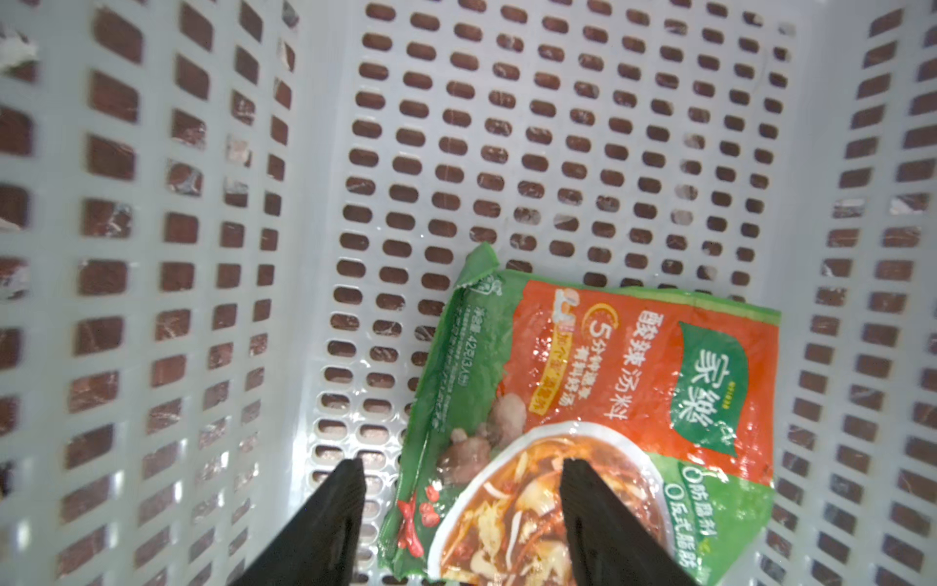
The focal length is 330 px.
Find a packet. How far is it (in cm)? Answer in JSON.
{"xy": [626, 379], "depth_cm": 13.3}
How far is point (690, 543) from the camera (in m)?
0.14
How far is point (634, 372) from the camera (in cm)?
13.3
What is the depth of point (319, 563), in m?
0.07
